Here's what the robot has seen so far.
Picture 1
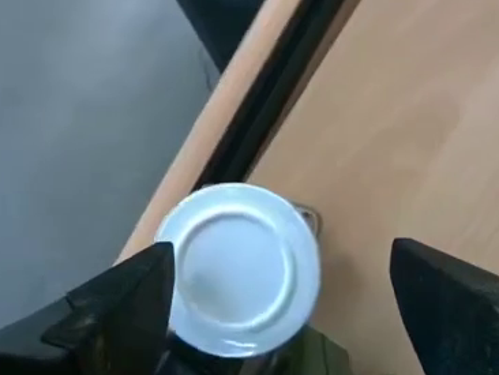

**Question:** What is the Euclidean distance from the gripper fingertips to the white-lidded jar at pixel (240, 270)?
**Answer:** 1.2 cm

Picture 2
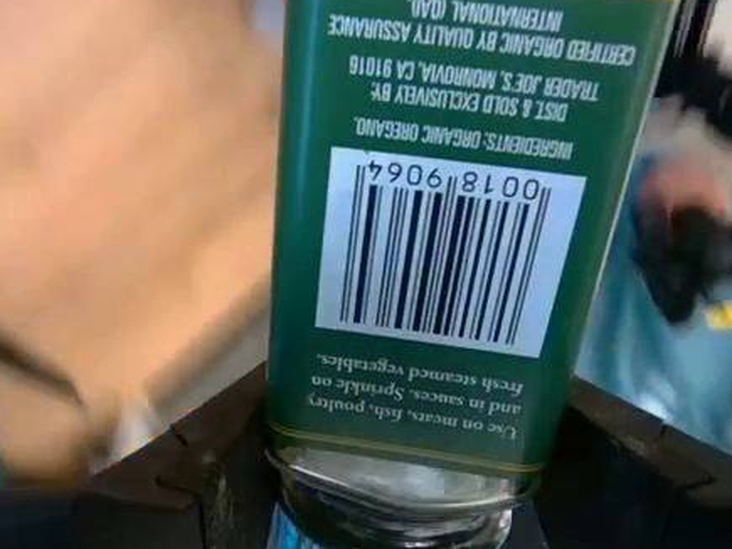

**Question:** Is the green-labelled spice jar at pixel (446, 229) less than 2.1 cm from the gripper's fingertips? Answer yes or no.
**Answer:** no

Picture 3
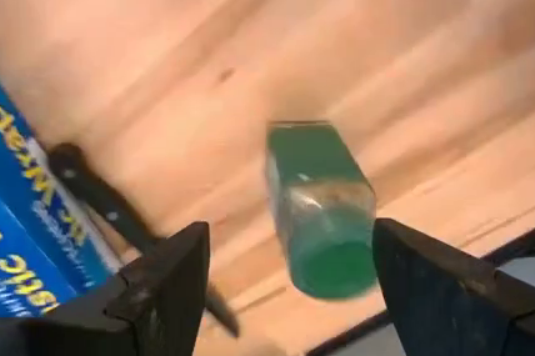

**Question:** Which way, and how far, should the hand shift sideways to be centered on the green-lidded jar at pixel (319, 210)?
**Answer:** 2.1 cm to the right

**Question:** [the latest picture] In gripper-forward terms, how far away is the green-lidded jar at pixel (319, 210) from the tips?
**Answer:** 6.6 cm

